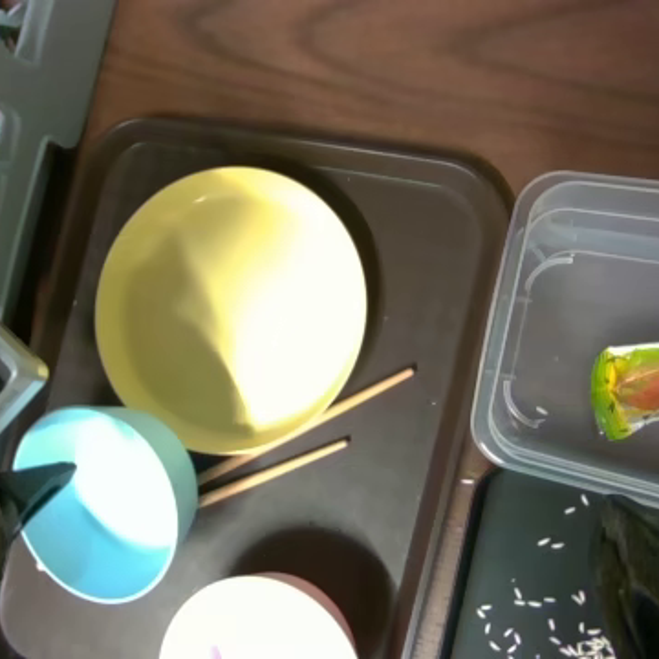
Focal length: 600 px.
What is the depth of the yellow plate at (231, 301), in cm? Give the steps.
Actual size ~ 18.4 cm
Edge pixels: (122, 230), (343, 384)
Apparent size = sqrt((343 - 122)**2 + (384 - 230)**2) = 269 px
Depth = focal length * actual size / apparent size = 600 * 18.4 / 269 = 41.0 cm
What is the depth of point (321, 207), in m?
0.38
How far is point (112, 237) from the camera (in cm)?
43.3
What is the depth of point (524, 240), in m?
0.26
